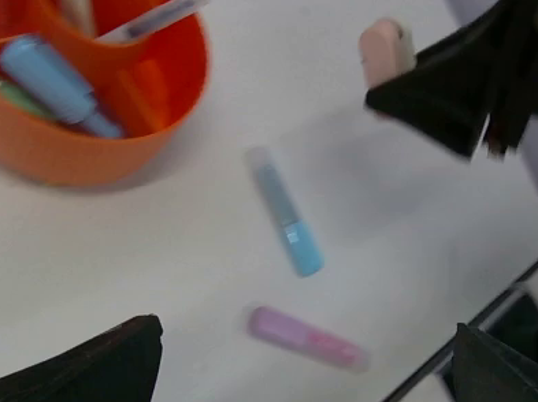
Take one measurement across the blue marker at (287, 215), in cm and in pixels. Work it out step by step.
Physical size ≈ 12.1 cm
Endpoints: (257, 147), (313, 274)
Size in pixels = sqrt((313 - 257)^2 + (274 - 147)^2) = 139 px
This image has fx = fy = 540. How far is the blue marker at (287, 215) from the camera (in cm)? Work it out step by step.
Distance = focal length * physical size / size in pixels = 540 * 12.1 / 139 = 47.0 cm
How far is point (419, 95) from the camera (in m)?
0.33
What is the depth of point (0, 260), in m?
0.33
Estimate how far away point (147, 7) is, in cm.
30.7
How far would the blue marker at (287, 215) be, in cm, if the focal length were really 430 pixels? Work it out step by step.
Distance = focal length * physical size / size in pixels = 430 * 12.1 / 139 = 37.4 cm
